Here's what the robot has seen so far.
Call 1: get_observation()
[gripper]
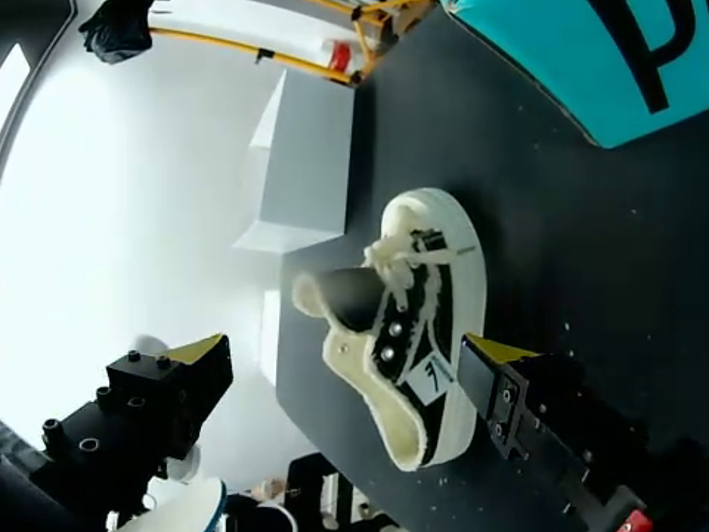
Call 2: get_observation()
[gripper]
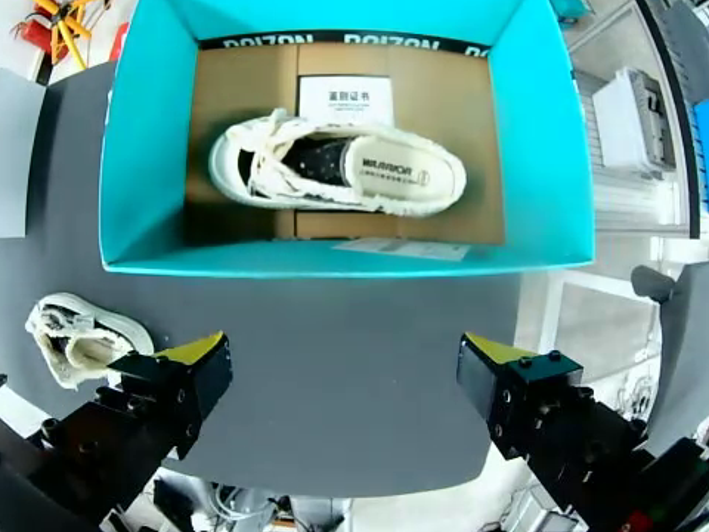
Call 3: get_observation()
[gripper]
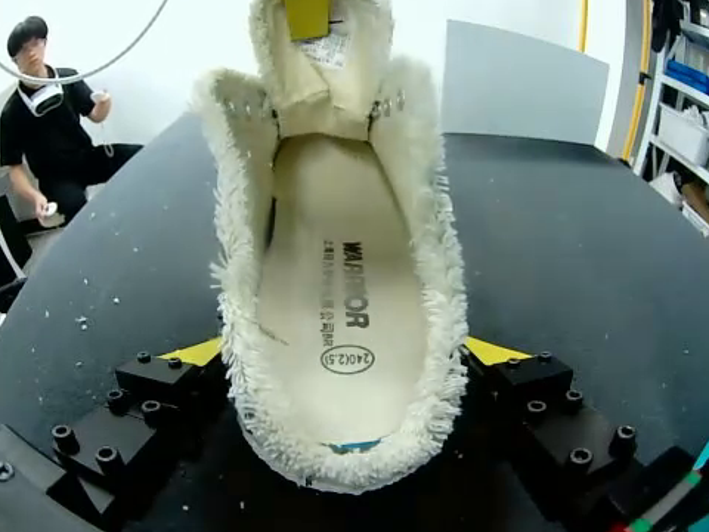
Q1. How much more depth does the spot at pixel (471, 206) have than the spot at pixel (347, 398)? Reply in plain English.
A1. Just about 0.13 m.

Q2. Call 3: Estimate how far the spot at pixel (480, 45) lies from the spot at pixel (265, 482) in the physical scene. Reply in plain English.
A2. Roughly 0.41 m.

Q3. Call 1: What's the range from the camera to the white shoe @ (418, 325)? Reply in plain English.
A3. The white shoe @ (418, 325) sits about 0.23 m away.

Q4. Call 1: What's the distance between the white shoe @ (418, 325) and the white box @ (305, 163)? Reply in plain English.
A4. I'd say 0.35 m.

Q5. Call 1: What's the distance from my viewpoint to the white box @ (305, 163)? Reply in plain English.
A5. Roughly 0.48 m.

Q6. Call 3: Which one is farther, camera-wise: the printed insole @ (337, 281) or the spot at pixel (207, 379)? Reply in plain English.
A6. The printed insole @ (337, 281) is the more distant one.

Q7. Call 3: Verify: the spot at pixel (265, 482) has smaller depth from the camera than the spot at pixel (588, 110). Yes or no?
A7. yes

